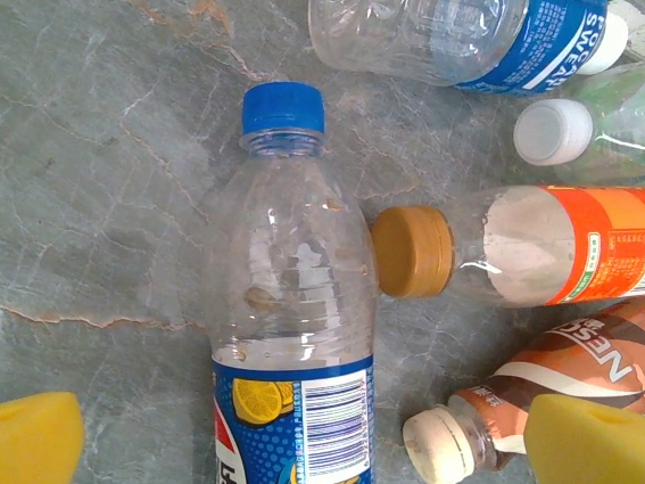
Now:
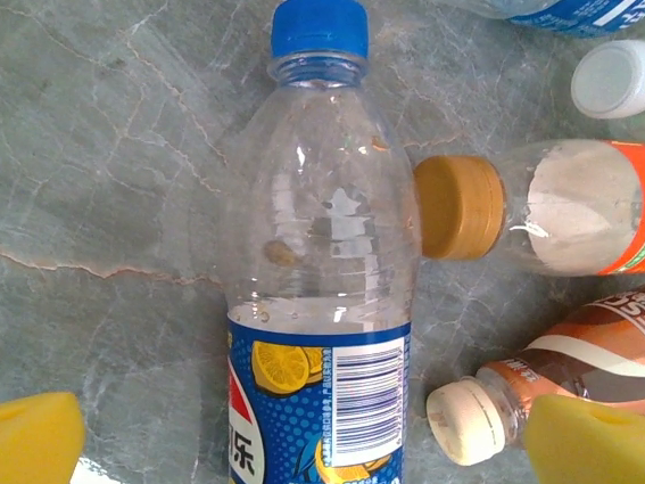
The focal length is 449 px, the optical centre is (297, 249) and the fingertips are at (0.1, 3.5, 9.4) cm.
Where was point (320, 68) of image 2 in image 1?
[283, 143]
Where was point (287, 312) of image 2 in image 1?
[261, 352]
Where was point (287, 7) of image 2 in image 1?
[254, 93]
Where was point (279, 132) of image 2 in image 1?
[251, 195]
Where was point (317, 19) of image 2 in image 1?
[280, 103]
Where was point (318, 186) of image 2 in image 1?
[285, 241]
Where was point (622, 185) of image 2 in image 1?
[557, 225]
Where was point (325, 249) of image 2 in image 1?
[294, 296]
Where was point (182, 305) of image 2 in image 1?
[172, 349]
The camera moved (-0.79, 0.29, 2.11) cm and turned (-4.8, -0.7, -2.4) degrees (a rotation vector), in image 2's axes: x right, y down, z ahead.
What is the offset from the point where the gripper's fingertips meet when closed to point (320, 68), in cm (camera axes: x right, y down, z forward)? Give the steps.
Same point in image 1: (283, 143)
Lens distortion: small
With the camera's turn undone = (283, 143) rotated by (4.8, 0.7, 2.4) degrees = (294, 102)
Parallax in y = 102 - 68 = 34 px
Pixels from centre = 102 - 249 = -147 px
Depth = (focal length · move down - pixels from centre · move ahead) / parallax = (449 · 0.29 - (-147) · 2.11) / 34 = (130.21 - (-310.17)) / 34 = 440.38 / 34 = 13.0 cm
Right of the camera = (x - centre x) · depth / focal length = (320 - 297) · 13.0 / 449 = 0.7 cm
Down from the camera = (y - centre y) · depth / focal length = (68 - 249) · 13.0 / 449 = -5.2 cm
From the fingertips = (right, down, depth) - fingertips = (0.7, -5.2, 13.0) - (0.1, 3.5, 9.4) = (0.6, -8.7, 3.6) cm
Would the fingertips close on that exact spot? no
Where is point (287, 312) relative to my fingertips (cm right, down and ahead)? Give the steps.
Same point in image 1: (261, 352)
Lens distortion: small
With the camera's turn undone = (261, 352) rotated by (4.8, 0.7, 2.4) degrees = (264, 312)
Parallax in x = 264 - 287 = -23 px
Pixels from centre = 264 - 297 = -33 px
Depth = (focal length · move right - pixels from centre · move ahead) / parallax = (449 · (-0.79) - (-33) · 2.11) / (-23) = (-354.71 - (-69.63)) / (-23) = -285.08 / (-23) = 12.4 cm
Right of the camera = (x - centre x) · depth / focal length = (287 - 297) · 12.4 / 449 = -0.3 cm
Down from the camera = (y - centre y) · depth / focal length = (312 - 249) · 12.4 / 449 = 1.7 cm
From the fingertips = (right, down, depth) - fingertips = (-0.3, 1.7, 12.4) - (0.1, 3.5, 9.4) = (-0.4, -1.8, 3.0) cm
Would the fingertips close on that exact spot? no
